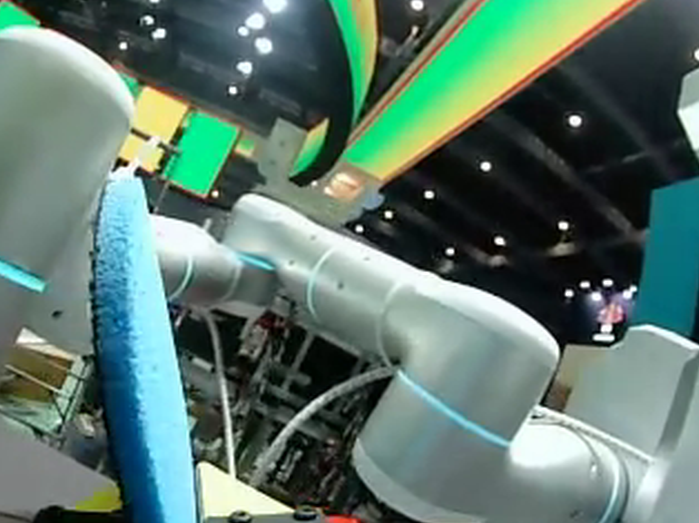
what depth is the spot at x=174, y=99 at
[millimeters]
Approx. 6873 millimeters

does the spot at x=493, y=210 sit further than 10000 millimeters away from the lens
No

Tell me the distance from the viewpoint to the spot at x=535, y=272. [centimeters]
Approx. 802.5 centimeters

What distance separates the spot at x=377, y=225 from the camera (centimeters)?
Approx. 792.3 centimeters

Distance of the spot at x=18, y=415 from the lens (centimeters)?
Approx. 235.2 centimeters

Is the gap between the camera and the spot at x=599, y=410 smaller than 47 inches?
Yes

